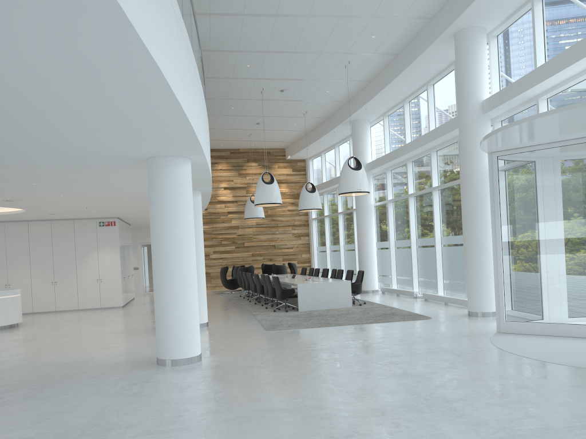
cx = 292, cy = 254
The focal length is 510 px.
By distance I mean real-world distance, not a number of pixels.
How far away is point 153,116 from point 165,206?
2244 millimetres

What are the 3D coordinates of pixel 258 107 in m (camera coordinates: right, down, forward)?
(-1.21, -5.14, 17.67)

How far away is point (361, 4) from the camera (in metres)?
10.6

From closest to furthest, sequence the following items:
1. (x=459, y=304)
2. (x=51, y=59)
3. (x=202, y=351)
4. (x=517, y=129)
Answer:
(x=51, y=59)
(x=517, y=129)
(x=202, y=351)
(x=459, y=304)

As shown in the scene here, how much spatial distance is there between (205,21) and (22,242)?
10.1 meters

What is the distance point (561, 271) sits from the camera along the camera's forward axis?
8.14 m

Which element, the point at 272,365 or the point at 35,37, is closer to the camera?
the point at 35,37

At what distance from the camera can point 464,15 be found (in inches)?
401

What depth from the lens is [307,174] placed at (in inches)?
985

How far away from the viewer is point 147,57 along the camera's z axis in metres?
3.80

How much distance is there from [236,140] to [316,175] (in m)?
4.32

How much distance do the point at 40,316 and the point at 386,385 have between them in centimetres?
1343

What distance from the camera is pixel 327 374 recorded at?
647 cm

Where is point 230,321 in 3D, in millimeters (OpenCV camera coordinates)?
(-1493, 1611, 12202)

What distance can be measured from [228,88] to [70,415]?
12.3m

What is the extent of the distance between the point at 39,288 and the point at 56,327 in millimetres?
4588

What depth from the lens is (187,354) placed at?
7.51 metres

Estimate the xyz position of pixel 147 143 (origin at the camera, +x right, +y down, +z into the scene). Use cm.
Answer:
(-189, -145, 659)

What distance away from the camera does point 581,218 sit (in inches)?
313

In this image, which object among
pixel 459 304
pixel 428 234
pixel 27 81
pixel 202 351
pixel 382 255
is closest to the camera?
pixel 27 81

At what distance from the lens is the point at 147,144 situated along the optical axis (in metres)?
6.66

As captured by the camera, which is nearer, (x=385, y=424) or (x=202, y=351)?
(x=385, y=424)

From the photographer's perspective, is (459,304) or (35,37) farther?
(459,304)
